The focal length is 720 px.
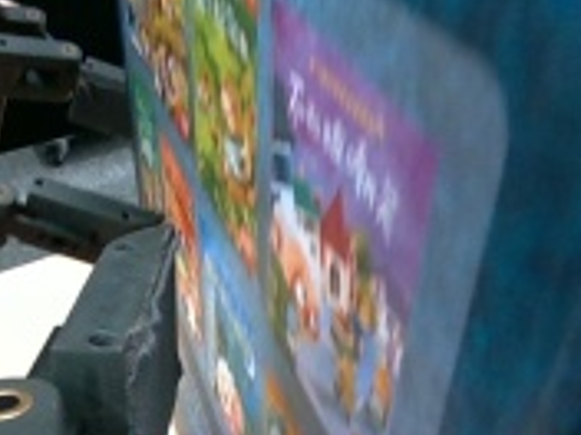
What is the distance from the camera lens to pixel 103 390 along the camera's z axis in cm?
7.4

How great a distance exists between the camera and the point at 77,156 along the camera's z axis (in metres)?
1.67

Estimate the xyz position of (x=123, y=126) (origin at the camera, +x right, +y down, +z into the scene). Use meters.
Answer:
(-0.064, -0.034, 0.270)

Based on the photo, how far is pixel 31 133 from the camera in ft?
4.88

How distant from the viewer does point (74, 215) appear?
20.2cm

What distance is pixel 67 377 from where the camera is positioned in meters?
0.07

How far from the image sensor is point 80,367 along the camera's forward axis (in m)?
0.07

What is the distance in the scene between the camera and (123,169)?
162.4 centimetres

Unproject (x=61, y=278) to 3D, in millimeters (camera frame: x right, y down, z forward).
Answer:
(-155, 41, 474)

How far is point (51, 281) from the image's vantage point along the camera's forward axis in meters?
0.47

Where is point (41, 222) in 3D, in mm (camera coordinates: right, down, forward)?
(-72, 1, 203)

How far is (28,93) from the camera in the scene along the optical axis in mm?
256
